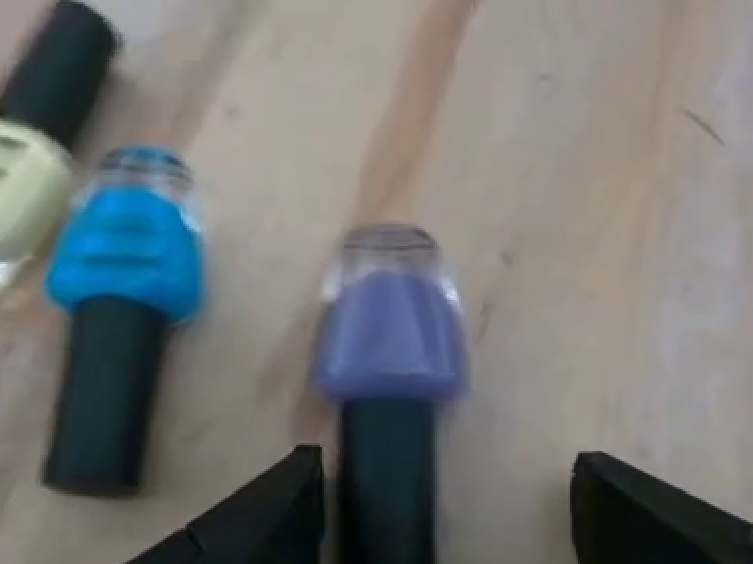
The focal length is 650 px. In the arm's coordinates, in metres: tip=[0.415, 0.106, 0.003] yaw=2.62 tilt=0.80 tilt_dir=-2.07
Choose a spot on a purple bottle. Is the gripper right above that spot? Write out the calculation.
Purple bottle: at (391, 379)
Going straight down, the gripper lands at: (441, 474)
Gap right in the image ≈ -0.008 m
Gap up in the image ≈ 0.010 m
Image right, in the arm's axes = (cos(yaw), sin(yaw)) = (cos(2.62), sin(2.62)) = (-0.867, 0.498)
Image up, in the arm's axes = (-sin(yaw), cos(yaw)) = (-0.498, -0.867)
Move = gap right × image right + gap up × image up = -0.008 × (-0.867, 0.498) + 0.010 × (-0.498, -0.867) = (0.002, -0.013) m
Goal = tip + move = (0.415, 0.106) + (0.002, -0.013) = (0.417, 0.093) m
Distance to move = √(0.002² + (-0.013)²) = 0.013 m
Lined up (within 0.02 m)? 0.013 < 0.02, so yes
